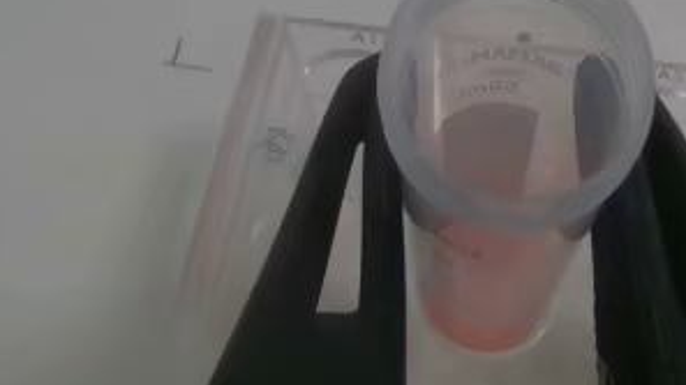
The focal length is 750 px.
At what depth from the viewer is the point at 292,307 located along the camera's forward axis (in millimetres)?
80

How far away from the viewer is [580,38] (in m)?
0.100

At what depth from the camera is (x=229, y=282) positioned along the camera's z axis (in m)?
0.237

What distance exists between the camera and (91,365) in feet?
0.763

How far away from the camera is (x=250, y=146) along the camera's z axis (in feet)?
0.835

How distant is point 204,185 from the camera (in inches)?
9.88

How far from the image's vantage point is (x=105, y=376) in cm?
23.1

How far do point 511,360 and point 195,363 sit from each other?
9.1 centimetres

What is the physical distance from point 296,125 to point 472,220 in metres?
0.169

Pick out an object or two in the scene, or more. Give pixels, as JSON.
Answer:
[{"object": "red-pigment tube", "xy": [509, 153]}]

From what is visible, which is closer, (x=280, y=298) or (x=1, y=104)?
(x=280, y=298)

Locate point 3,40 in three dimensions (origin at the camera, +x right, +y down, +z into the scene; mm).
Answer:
(-122, -56, 282)

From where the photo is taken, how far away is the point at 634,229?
84mm

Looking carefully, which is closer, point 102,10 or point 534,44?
point 534,44

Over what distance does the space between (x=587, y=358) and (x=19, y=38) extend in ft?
0.737

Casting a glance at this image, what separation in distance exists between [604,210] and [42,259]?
19.8 cm

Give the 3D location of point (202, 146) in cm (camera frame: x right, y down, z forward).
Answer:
(-4.6, -1.6, 25.7)

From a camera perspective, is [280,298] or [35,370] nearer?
[280,298]
